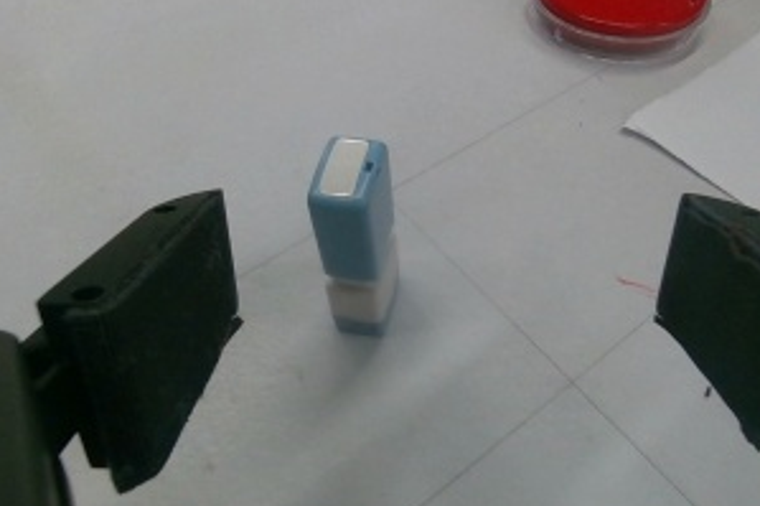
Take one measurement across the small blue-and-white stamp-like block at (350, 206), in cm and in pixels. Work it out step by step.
Physical size ≈ 3.5 cm
Edges: (350, 138), (350, 280)
Apparent size = 280 − 138 = 142 px
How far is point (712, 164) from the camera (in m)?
0.201
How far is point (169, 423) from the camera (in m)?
0.078
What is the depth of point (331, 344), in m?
0.164
